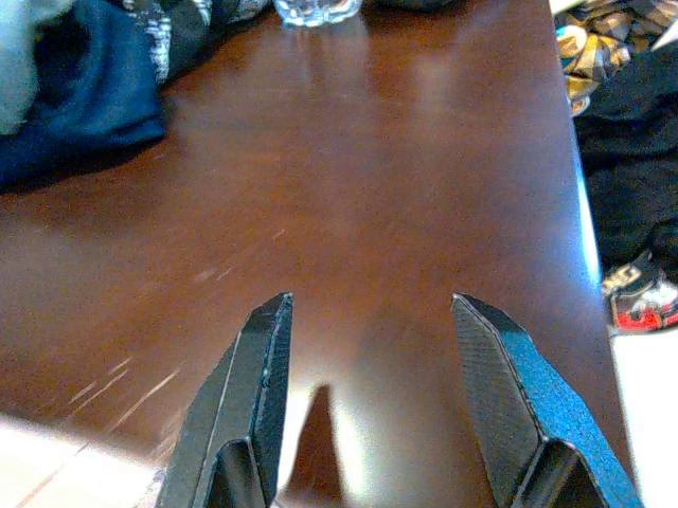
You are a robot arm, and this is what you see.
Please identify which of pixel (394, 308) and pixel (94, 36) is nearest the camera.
pixel (394, 308)
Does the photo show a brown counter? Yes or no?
yes
